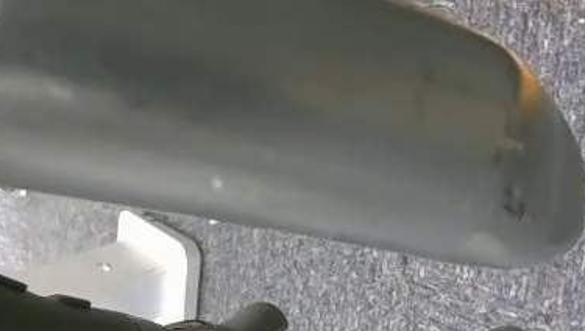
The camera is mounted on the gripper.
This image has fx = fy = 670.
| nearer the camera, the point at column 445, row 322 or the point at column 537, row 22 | The point at column 537, row 22. |
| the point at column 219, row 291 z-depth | 1375 mm. |
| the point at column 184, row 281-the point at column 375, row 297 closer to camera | The point at column 375, row 297. |
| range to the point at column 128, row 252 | 1639 mm. |
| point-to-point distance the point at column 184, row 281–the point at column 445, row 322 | 683 mm. |
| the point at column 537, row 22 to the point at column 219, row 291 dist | 860 mm. |
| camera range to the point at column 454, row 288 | 875 mm. |
